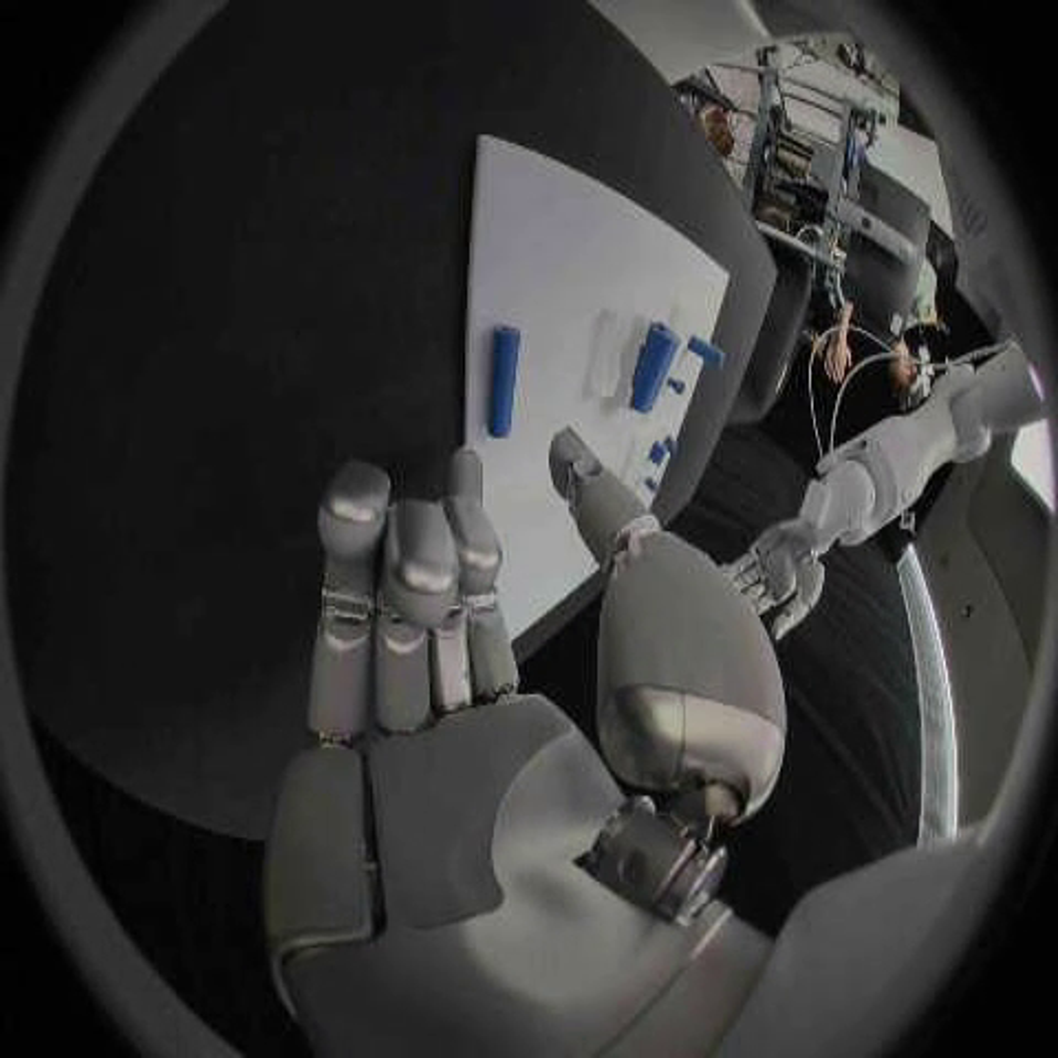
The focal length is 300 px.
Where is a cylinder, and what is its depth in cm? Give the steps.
Pixel: (655, 364)
Edge pixels: (635, 408), (667, 328)
Apparent size = sqrt((667 - 635)^2 + (408 - 328)^2) = 86 px
Physical size ≈ 6.0 cm
Depth = focal length * physical size / apparent size = 300 * 6.0 / 86 = 20.9 cm
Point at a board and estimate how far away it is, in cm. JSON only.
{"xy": [552, 245], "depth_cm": 13.6}
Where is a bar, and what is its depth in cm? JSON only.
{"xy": [501, 378], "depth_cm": 14.6}
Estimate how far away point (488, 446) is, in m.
0.187
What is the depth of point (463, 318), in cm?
13.5
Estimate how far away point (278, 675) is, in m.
0.162
